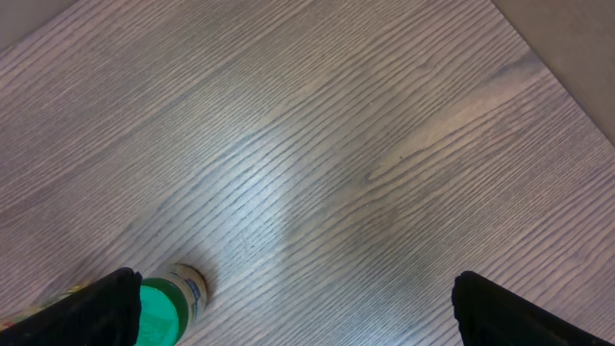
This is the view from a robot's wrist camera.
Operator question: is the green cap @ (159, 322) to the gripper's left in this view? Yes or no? yes
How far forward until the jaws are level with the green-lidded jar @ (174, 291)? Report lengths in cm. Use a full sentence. The fingertips would come level with the green-lidded jar @ (174, 291) after a forward move of 13.3 centimetres.
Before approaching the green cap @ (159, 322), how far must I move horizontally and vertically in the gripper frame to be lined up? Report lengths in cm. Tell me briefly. Move 12.4 centimetres to the left and 15.4 centimetres down.
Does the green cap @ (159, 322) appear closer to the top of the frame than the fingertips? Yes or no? No.
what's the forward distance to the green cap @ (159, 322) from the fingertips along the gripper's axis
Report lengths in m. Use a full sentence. The forward distance from the fingertips along the approach axis to the green cap @ (159, 322) is 0.113 metres.
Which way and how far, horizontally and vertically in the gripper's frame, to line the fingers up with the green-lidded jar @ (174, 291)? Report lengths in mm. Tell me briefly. You'd move 116 millimetres to the left and 140 millimetres down.
